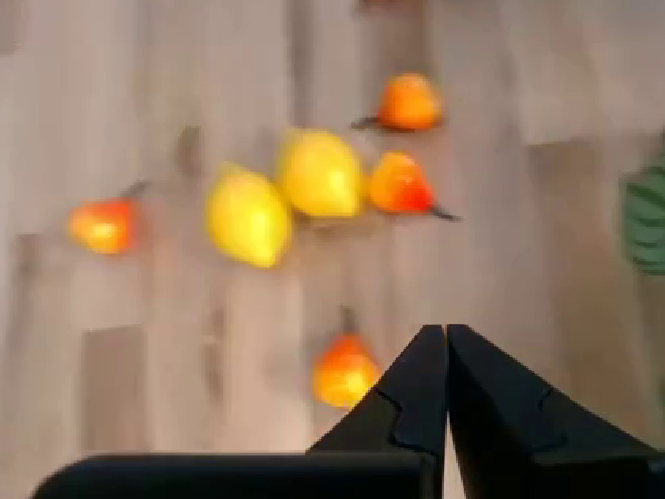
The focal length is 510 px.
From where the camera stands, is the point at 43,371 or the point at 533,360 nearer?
the point at 533,360

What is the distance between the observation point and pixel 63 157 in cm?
34.2

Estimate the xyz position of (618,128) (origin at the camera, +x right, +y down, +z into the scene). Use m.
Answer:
(0.154, -0.066, 0.257)

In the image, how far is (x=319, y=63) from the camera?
0.311 m

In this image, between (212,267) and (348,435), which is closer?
(348,435)

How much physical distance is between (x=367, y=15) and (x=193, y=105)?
0.391 ft

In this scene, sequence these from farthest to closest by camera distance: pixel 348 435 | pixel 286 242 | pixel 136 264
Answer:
pixel 136 264 > pixel 286 242 > pixel 348 435

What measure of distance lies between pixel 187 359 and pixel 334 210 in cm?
11.7

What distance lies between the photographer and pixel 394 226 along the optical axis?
0.912 ft

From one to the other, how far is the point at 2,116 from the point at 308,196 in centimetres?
23.2

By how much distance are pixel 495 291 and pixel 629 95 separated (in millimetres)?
132

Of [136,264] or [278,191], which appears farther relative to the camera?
[136,264]

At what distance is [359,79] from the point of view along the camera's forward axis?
11.89 inches

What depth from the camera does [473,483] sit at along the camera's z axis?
7.9cm

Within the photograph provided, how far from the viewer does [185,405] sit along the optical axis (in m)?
0.287

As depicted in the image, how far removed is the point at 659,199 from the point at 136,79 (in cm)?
30.8

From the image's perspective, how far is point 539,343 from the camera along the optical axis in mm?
246

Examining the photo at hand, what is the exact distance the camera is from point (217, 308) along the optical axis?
29.5 centimetres

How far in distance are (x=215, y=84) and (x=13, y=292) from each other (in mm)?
173

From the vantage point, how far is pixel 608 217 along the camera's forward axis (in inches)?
9.81

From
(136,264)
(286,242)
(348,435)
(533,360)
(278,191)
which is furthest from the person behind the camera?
(136,264)

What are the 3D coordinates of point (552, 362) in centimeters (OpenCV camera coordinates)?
(11.0, 5.7, 24.2)

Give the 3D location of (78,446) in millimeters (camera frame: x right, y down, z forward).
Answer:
(-137, 108, 298)
